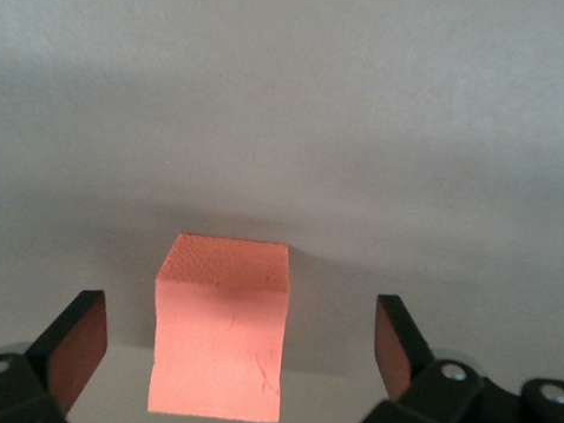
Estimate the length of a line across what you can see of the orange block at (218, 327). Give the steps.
Real size ≈ 5.4 cm
Endpoints: (156, 322), (284, 333)
Apparent size = sqrt((284 - 156)^2 + (333 - 322)^2) = 128 px
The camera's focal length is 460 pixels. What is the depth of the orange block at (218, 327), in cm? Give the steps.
Distance from the camera = focal length * real size / apparent size = 460 * 5.4 / 128 = 19.4 cm
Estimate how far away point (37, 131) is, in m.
0.238
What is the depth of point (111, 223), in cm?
24.4
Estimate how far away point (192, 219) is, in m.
0.243
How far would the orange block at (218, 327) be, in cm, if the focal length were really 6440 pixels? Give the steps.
Distance from the camera = focal length * real size / apparent size = 6440 * 5.4 / 128 = 271.7 cm
